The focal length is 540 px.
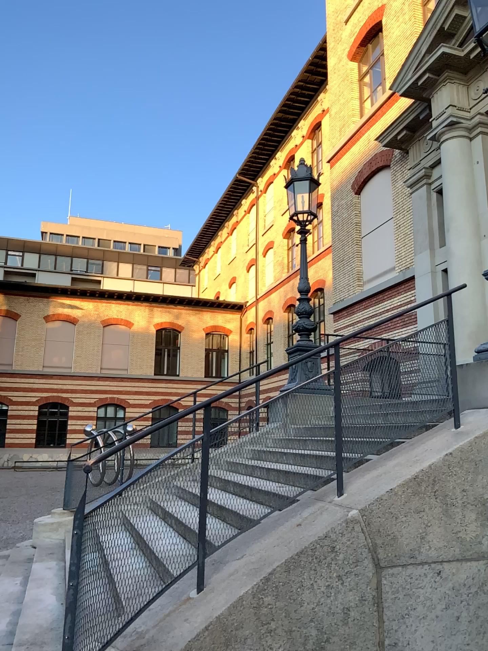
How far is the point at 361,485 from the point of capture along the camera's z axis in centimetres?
338

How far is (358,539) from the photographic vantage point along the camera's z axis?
10.2ft

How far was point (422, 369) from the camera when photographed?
3.93 m

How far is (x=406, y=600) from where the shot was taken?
3.14 metres

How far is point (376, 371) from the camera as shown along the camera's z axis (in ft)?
12.3

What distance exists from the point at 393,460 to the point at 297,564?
1.05 metres

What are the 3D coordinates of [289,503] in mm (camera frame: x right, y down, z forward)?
(295, 1165, 3404)

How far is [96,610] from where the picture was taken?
7.71ft

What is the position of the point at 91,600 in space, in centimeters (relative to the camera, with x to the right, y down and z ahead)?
(-65, 121, 233)

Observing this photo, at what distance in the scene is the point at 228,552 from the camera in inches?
124

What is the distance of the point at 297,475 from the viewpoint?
10.9ft

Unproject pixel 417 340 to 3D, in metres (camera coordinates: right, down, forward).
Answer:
(1.27, 0.16, 3.94)

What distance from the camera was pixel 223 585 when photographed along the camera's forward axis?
282 centimetres

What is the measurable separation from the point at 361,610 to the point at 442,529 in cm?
73
